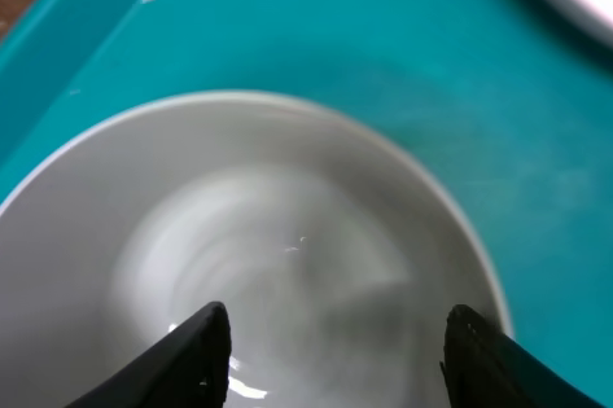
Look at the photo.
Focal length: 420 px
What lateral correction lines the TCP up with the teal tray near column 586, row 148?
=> 81 millimeters right
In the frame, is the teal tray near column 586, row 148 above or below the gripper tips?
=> above
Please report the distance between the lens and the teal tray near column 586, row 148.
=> 136 millimeters
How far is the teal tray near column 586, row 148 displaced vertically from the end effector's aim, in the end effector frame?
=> 22 millimeters up
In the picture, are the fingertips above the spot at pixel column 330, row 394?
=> yes
